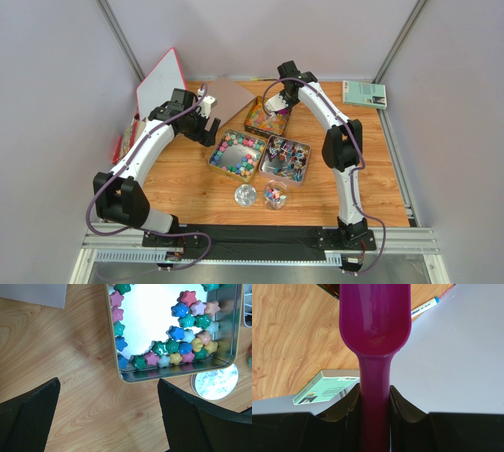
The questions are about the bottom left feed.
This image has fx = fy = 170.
Sideways adjustment for the shiny tin located at (237,311)? (in millimeters)
right by 186

Looking at this photo, what's the depth of the shiny tin located at (237,311)? (in millimeters) Number only.
242

